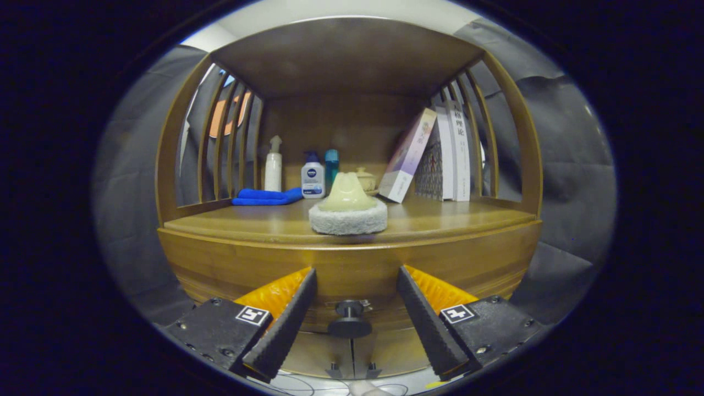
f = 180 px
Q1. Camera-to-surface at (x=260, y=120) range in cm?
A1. 42.2

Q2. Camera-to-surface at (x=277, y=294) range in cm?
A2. 9.2

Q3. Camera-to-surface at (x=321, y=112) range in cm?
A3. 45.5

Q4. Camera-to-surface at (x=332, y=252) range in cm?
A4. 13.2

